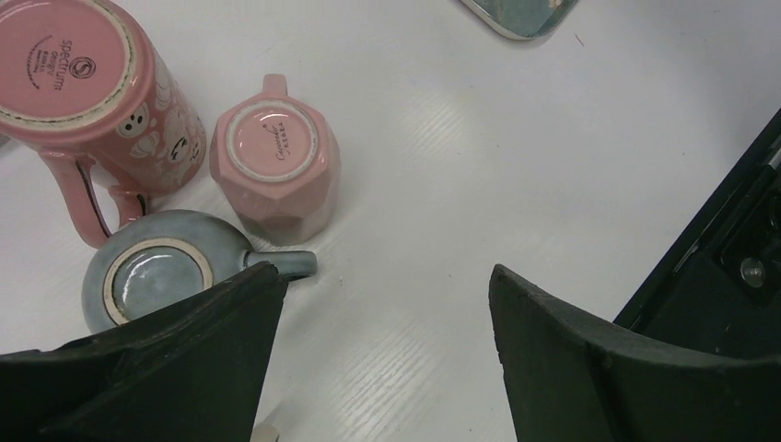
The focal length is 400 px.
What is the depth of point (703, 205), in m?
0.403
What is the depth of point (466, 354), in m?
0.326
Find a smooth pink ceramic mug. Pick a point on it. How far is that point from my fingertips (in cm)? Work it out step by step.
Where the fingertips would meet: at (383, 269), depth ≈ 14.9 cm
Smooth pink ceramic mug: at (96, 108), depth ≈ 19.2 cm
Ahead = object depth - fingertip depth = 19.2 - 14.9 = 4.3 cm
Right of the fingertips ≈ -14.1 cm
Down from the fingertips ≈ -7.4 cm
Distance = √(ahead² + right² + down²) = √(4.3² + (-14.1)² + (-7.4)²) = 16.5 cm
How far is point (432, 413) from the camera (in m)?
0.312
